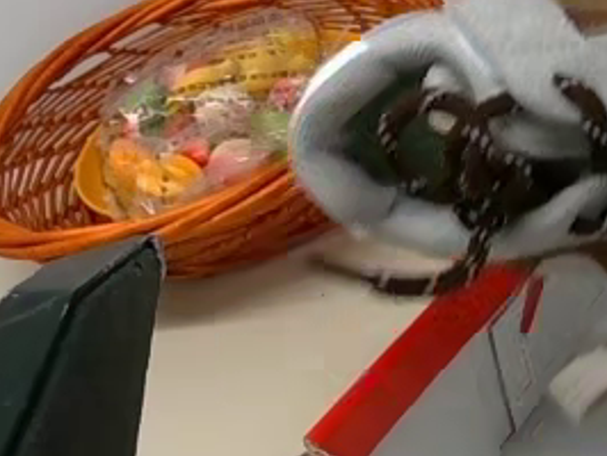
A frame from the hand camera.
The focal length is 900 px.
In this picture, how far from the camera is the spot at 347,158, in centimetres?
17.2 centimetres.
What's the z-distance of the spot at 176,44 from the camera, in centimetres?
56.1 centimetres.
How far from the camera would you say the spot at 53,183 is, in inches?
20.5 inches.
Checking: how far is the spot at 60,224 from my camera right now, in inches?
19.0 inches.
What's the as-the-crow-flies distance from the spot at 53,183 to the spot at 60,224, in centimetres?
4.7 centimetres.
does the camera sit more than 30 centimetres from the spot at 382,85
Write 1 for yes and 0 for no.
0
